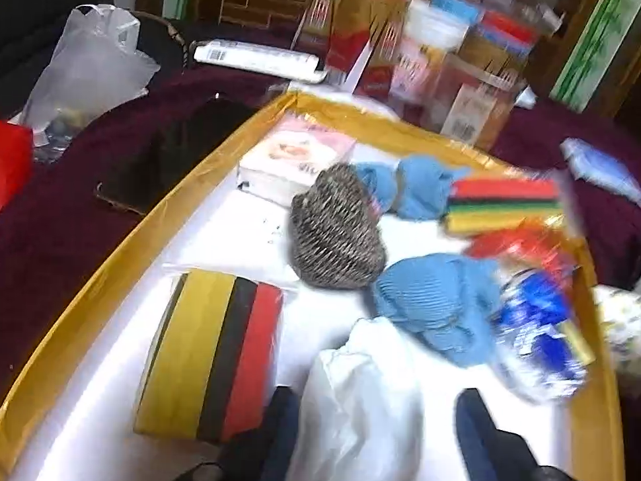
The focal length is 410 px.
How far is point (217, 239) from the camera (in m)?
0.198
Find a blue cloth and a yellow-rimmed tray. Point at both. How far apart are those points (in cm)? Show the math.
Blue cloth: at (443, 298), depth: about 18.6 cm
Yellow-rimmed tray: at (593, 418), depth: about 17.7 cm
Gap in the image plane: about 9.9 cm
Depth gap = 18.6 - 17.7 = 0.9 cm
Total distance = sqrt(gap in the image plane^2 + depth gap^2) = sqrt(9.9^2 + 0.9^2) = 9.9 cm
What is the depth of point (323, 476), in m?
0.125
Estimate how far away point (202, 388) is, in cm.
13.9
